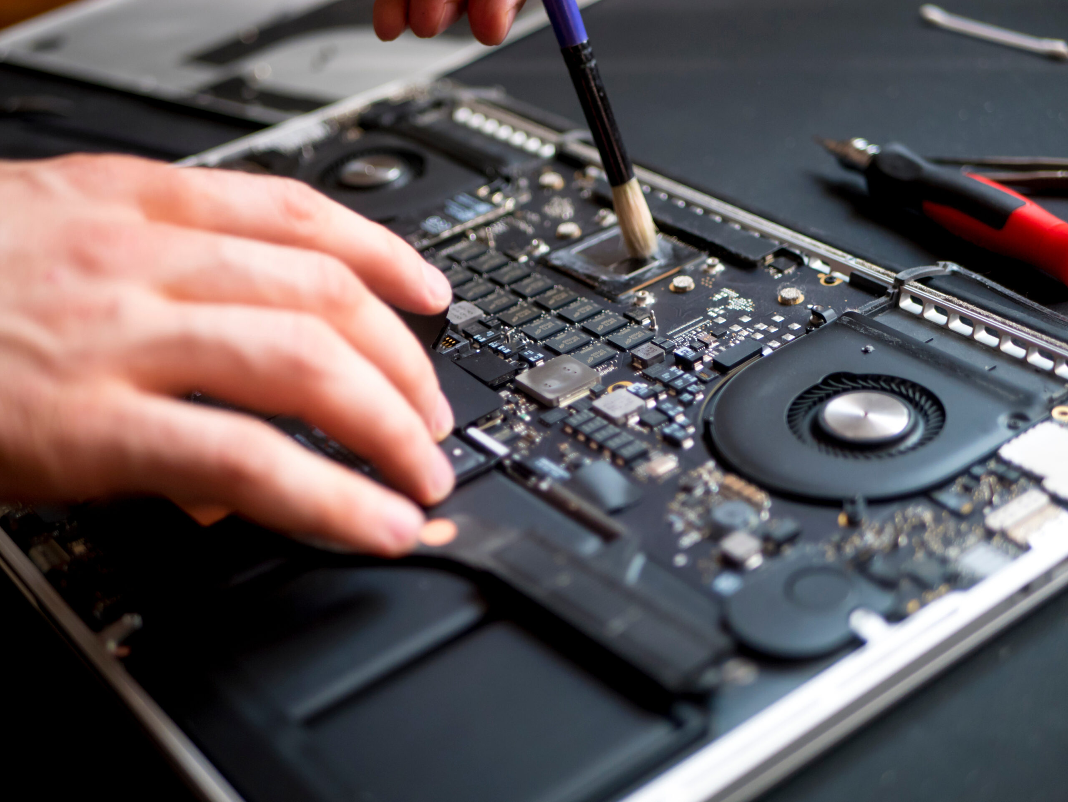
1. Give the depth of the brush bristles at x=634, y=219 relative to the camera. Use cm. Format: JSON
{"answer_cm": 38.4}
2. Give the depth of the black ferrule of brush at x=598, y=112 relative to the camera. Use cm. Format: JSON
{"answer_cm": 38.9}
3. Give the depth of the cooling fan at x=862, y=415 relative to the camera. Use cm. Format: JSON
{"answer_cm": 31.4}
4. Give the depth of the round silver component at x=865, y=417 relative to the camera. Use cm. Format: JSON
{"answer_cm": 31.4}
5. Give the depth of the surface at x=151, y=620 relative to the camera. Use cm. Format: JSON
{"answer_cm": 29.6}
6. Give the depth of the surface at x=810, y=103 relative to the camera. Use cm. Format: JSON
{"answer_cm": 50.1}
